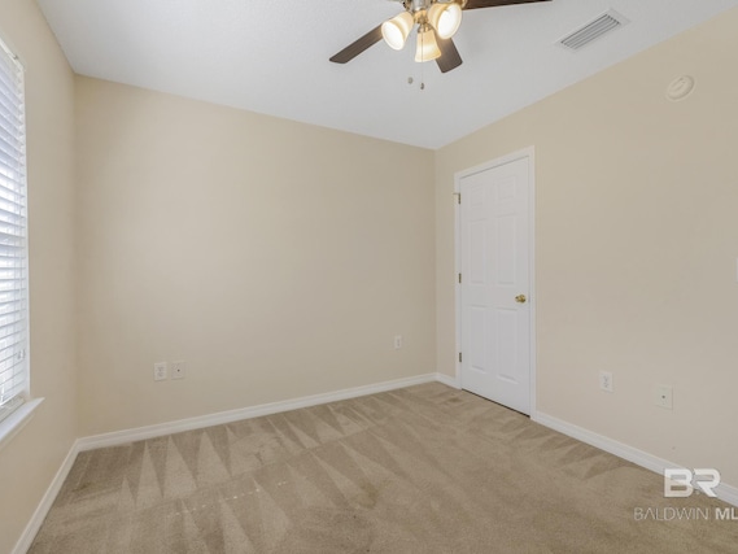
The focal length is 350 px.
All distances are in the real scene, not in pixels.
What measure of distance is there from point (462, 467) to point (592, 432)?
3.23ft

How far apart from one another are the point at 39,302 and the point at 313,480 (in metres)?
1.67

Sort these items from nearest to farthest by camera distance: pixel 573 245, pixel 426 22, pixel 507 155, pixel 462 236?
1. pixel 426 22
2. pixel 573 245
3. pixel 507 155
4. pixel 462 236

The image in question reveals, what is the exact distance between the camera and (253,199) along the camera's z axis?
286 centimetres

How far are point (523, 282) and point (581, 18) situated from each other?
1.72 metres

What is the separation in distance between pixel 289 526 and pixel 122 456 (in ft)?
4.51

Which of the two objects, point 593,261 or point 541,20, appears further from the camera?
point 593,261

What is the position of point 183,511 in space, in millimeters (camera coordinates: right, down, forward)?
(-914, 1160, 1745)

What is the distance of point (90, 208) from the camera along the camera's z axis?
2384 millimetres

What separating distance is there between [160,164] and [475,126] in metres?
2.61

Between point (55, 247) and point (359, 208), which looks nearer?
point (55, 247)

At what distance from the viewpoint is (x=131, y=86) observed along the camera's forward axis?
250cm

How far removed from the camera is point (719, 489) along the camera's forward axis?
5.71 feet

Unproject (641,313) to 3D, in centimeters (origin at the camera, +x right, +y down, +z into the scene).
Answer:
(165, 22, 206)

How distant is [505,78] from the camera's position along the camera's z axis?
7.76ft

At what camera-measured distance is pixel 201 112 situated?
2.69 meters

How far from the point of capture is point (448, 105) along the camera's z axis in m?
2.77

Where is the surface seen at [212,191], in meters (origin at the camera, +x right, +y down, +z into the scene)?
(-1.21, -0.66, 2.72)

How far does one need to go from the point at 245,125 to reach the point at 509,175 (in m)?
2.21

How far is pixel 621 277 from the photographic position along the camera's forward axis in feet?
7.08

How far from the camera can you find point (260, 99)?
2.68 meters

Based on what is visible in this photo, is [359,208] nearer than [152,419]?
No

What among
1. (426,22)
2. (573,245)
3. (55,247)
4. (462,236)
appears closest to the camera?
(426,22)
